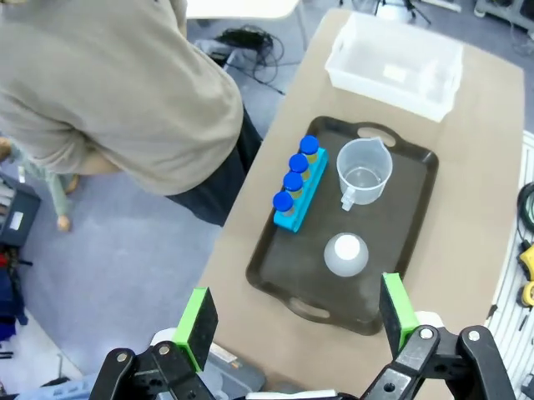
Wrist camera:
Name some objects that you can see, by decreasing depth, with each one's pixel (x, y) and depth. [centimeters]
gray plastic box: [21, 214], 200.2 cm
black cable: [269, 50], 187.4 cm
clear plastic bin: [414, 69], 63.6 cm
clear plastic beaker: [365, 166], 59.6 cm
dark brown tray: [289, 267], 59.5 cm
black cable: [525, 214], 58.7 cm
blue test tube rack: [293, 222], 56.3 cm

